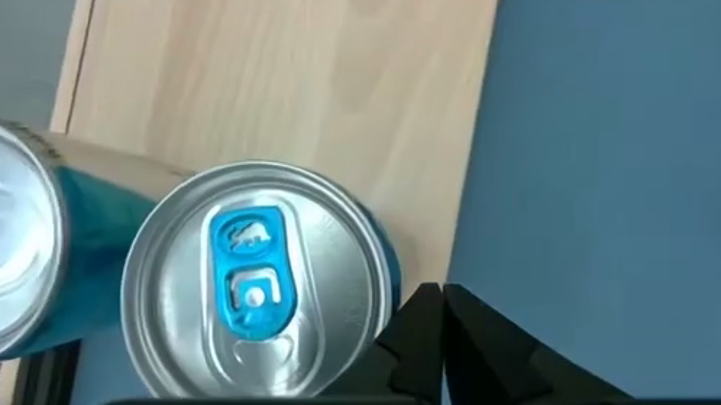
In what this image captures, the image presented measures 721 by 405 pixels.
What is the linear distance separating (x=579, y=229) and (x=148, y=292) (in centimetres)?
22.3

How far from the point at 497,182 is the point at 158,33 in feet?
0.62

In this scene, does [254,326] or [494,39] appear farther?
[494,39]

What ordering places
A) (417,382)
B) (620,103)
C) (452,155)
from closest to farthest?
(417,382)
(452,155)
(620,103)

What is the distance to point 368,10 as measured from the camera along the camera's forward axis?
0.747ft

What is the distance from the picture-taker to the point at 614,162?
0.814 feet

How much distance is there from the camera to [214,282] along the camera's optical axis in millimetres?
93

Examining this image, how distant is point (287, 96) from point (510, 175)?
0.411 ft

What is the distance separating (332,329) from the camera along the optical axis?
9.2 centimetres

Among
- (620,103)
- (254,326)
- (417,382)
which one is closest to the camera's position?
(417,382)

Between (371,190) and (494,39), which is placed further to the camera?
(494,39)

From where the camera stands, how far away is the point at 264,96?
0.23 metres

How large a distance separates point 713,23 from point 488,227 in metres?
0.17

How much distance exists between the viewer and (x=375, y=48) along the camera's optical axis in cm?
22.6

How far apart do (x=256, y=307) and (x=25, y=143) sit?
57 millimetres

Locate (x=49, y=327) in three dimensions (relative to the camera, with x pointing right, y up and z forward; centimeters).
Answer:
(-6.4, -2.6, 10.0)

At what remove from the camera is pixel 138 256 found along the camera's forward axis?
0.09m

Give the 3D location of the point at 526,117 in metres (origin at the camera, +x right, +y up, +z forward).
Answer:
(0.092, 0.047, 0.256)

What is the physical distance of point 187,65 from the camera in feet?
0.77

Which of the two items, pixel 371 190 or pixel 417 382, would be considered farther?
pixel 371 190

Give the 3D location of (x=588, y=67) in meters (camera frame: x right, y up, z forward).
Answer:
(0.127, 0.075, 0.254)

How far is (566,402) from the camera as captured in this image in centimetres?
5.4

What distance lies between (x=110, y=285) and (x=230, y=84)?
0.471 feet
